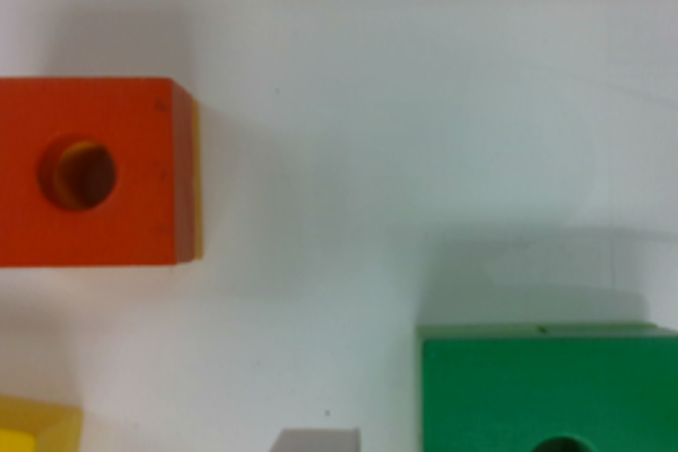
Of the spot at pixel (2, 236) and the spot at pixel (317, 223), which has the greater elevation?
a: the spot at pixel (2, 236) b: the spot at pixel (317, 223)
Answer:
a
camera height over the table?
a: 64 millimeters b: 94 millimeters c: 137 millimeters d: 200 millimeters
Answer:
d
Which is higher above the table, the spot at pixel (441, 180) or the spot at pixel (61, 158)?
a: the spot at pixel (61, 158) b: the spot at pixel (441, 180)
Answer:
a
